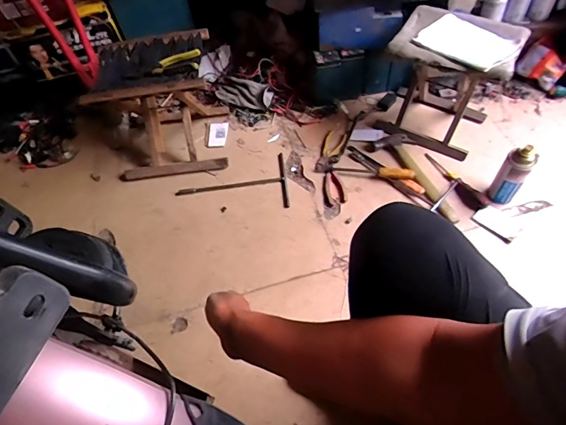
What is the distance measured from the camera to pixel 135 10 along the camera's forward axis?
1.200m

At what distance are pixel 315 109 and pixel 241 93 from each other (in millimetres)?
247

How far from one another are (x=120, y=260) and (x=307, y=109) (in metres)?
0.954

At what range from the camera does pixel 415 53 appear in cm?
100.2

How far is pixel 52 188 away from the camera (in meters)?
1.180

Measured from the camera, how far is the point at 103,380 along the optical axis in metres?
0.359

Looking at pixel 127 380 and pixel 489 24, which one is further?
pixel 489 24

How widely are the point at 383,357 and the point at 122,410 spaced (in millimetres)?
242

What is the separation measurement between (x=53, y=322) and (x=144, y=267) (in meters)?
0.839

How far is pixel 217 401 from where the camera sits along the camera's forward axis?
816 millimetres

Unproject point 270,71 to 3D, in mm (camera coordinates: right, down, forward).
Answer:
(-42, -471, 1327)

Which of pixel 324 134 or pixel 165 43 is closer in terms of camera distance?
pixel 165 43

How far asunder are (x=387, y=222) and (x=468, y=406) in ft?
0.654

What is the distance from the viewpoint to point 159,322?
36.76 inches

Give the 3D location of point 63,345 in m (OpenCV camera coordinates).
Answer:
(-0.193, 0.117, 0.350)

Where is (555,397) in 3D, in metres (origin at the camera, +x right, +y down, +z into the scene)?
(0.174, 0.118, 0.257)

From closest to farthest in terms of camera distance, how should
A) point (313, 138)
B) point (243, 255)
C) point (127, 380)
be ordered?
point (127, 380) → point (243, 255) → point (313, 138)

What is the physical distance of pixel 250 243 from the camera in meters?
1.034

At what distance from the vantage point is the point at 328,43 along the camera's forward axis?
1.191m

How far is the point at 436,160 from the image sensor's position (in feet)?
3.903

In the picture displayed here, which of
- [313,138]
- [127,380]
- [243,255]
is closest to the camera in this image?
[127,380]

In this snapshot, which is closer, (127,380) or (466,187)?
(127,380)

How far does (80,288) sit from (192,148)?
83.0 centimetres
